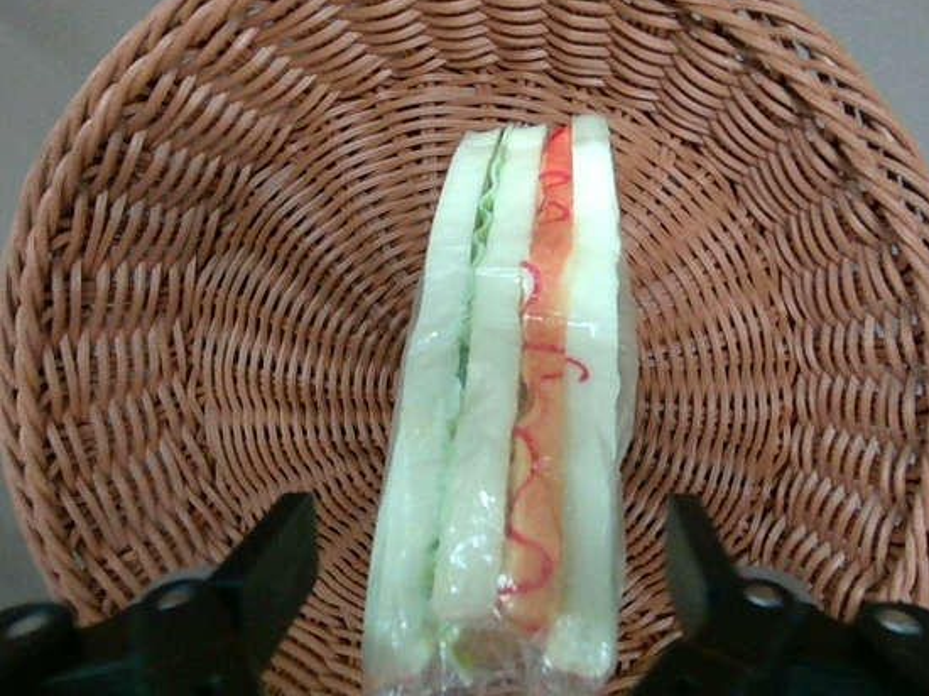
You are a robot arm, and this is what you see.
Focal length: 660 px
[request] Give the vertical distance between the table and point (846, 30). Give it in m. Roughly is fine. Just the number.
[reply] 0.00
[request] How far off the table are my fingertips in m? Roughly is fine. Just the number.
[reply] 0.09
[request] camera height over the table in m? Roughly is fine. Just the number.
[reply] 0.24
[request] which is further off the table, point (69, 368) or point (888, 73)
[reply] point (69, 368)
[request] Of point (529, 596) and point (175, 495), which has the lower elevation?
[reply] point (175, 495)
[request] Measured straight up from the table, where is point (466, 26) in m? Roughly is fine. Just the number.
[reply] 0.03
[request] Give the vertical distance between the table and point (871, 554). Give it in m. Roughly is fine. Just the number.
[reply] 0.05
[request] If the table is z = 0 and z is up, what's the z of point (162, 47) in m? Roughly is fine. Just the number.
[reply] 0.06
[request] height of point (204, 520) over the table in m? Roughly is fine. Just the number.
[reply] 0.02
